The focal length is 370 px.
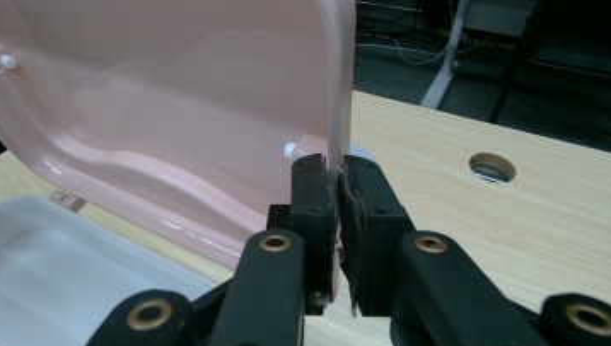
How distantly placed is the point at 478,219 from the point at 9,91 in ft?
1.27

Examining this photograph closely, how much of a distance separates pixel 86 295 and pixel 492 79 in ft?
6.08

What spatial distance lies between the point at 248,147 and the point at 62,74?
114mm

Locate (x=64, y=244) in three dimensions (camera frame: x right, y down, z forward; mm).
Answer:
(-154, 46, 233)

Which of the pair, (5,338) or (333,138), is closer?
(333,138)

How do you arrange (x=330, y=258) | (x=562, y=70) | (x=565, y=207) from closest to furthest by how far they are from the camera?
(x=330, y=258) → (x=565, y=207) → (x=562, y=70)

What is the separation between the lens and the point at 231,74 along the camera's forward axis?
0.14 metres

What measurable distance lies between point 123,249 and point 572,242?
1.262 ft

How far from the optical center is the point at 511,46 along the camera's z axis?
1824 millimetres

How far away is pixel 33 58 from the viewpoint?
0.19m

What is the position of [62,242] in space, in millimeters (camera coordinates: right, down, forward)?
(-156, 45, 234)

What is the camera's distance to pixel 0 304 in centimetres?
20.7

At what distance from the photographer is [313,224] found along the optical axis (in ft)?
0.26

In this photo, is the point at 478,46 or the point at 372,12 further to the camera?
the point at 372,12

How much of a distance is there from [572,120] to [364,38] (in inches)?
42.25

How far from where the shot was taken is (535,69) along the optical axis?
3.495ft

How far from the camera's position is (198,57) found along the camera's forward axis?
0.15 m

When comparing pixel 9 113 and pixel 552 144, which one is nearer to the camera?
pixel 9 113

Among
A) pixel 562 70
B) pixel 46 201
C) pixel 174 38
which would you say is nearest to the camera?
pixel 174 38

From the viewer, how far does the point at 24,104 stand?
20.0 cm

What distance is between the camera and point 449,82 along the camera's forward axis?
5.527 feet

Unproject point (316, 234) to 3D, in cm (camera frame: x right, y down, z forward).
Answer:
(0.2, 1.3, 7.9)

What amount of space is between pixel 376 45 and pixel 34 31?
6.457ft
